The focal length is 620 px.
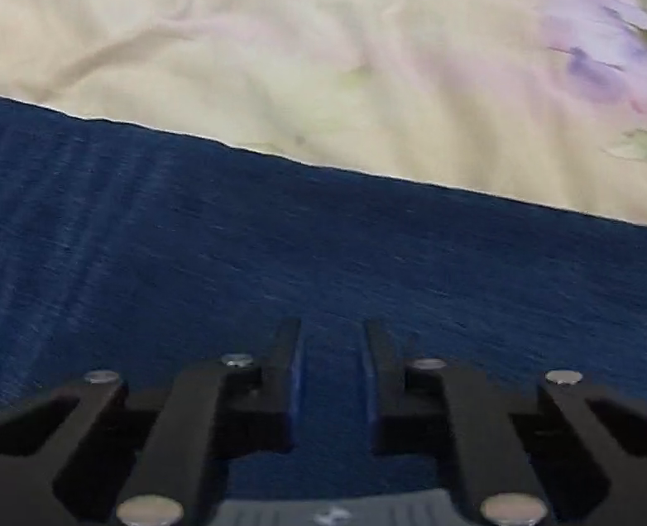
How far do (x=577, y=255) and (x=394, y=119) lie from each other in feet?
0.33

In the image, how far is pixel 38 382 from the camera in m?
0.21

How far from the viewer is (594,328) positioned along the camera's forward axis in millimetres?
204

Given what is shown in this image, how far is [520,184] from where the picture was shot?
0.800 feet

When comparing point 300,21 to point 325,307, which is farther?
point 300,21

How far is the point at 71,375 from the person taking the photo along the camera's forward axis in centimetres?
21.2

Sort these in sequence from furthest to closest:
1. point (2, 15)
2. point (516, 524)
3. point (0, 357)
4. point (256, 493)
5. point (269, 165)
point (2, 15) > point (269, 165) > point (0, 357) > point (256, 493) > point (516, 524)

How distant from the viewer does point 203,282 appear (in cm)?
22.9

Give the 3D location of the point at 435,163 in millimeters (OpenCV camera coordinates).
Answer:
(47, -41, 254)

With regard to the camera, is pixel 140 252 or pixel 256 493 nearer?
pixel 256 493

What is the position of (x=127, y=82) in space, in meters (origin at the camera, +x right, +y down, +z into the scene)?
(-0.100, -0.089, 0.292)

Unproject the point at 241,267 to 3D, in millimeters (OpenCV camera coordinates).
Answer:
(-31, 2, 232)

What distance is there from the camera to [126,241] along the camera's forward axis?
241 mm

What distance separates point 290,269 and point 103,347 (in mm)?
76

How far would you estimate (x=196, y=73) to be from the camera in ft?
0.96

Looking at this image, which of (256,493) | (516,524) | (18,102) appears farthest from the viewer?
(18,102)

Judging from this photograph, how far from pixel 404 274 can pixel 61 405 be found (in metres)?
0.16

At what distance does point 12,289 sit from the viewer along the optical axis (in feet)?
0.77

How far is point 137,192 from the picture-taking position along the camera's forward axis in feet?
0.84

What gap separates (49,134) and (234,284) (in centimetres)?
13.2

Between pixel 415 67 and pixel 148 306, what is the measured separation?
165mm

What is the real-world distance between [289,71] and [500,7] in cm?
11.8

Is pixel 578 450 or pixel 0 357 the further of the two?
pixel 0 357
